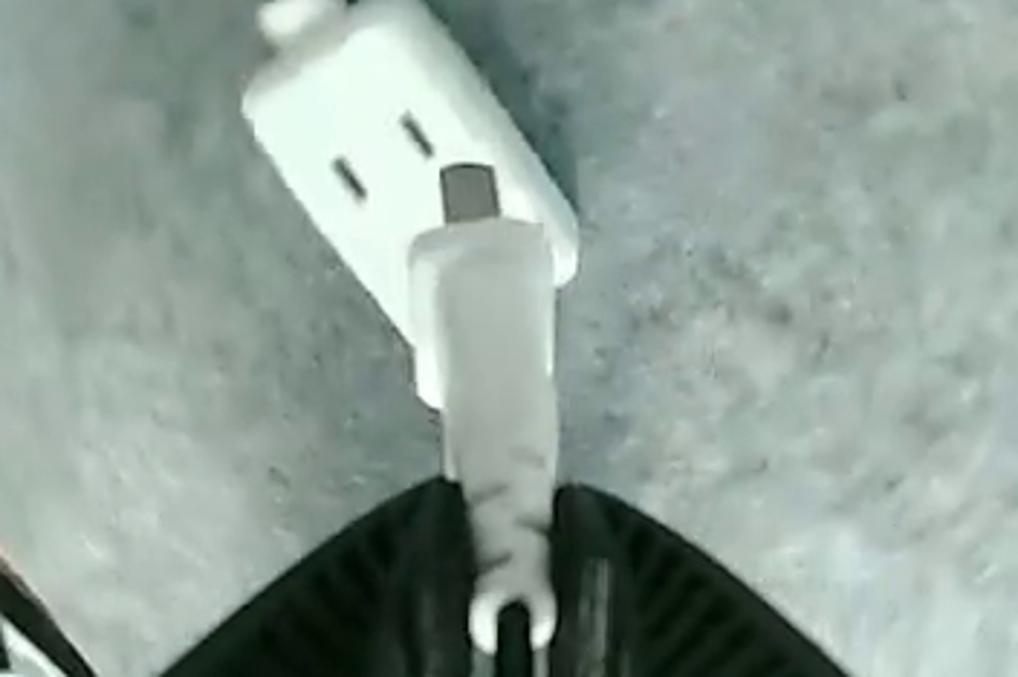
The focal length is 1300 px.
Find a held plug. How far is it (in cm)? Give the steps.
Pixel: (487, 328)
Edge pixels: (480, 165), (490, 651)
Size in the image = √((490 - 480)² + (651 - 165)²) = 486 px
Physical size ≈ 5.2 cm
Distance from the camera = focal length × physical size / size in the image = 1300 × 5.2 / 486 = 13.9 cm
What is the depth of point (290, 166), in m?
0.184
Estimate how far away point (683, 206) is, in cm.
20.5
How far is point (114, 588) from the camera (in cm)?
23.2
